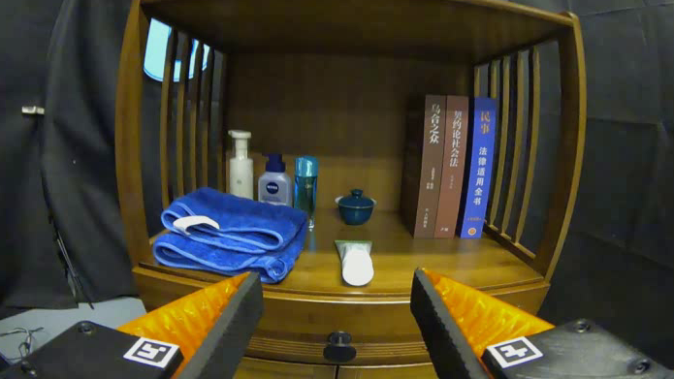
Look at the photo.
Query: So how far away from us is the point at 567,264 in this picture?
Result: ~752 millimeters
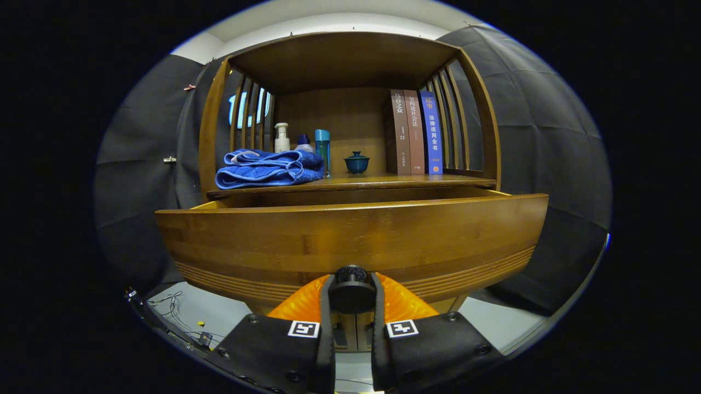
Query: So how far away from us is the round black knob near 351,290 in this picture?
Result: ~108 millimeters
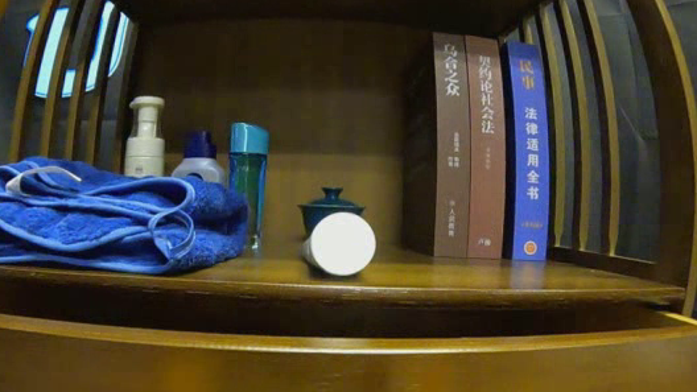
Query: So how far away from us is the white pump bottle near 144,137 in this picture?
Result: ~425 millimeters
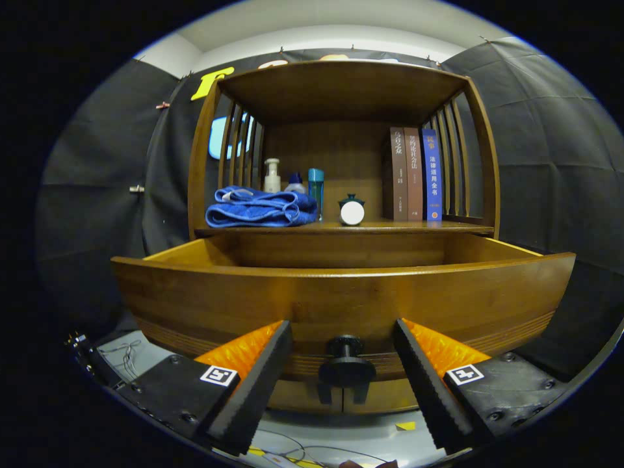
Query: So how far away from us is the countertop near 378,228 in this picture?
Result: ~293 millimeters
